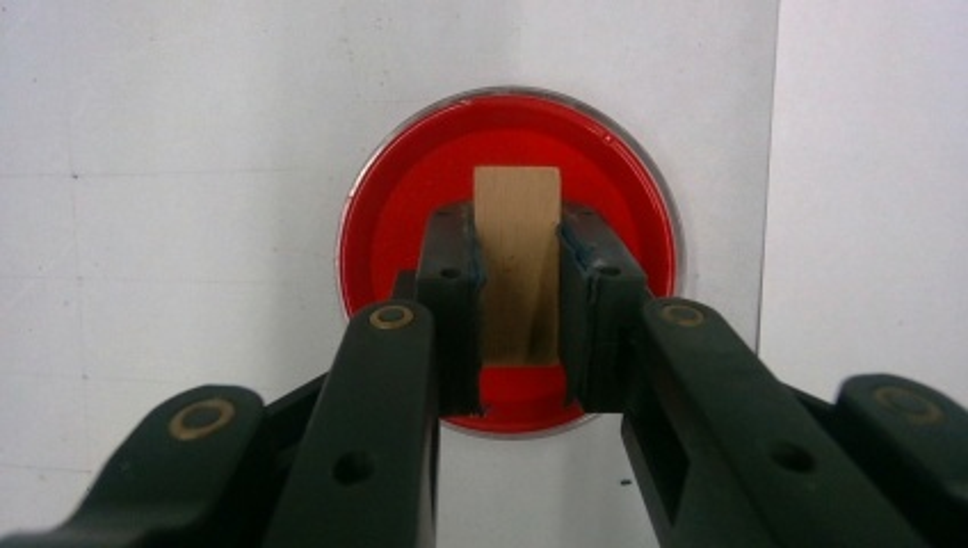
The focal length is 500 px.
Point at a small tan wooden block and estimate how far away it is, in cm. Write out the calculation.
Pixel: (514, 190)
Opposite edges: (517, 167), (517, 364)
Size in pixels = 364 - 167 = 197 px
Physical size ~ 3.8 cm
Distance from the camera = focal length * physical size / size in pixels = 500 * 3.8 / 197 = 9.6 cm
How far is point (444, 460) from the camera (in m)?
0.132
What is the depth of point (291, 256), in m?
0.134
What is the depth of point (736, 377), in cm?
6.1
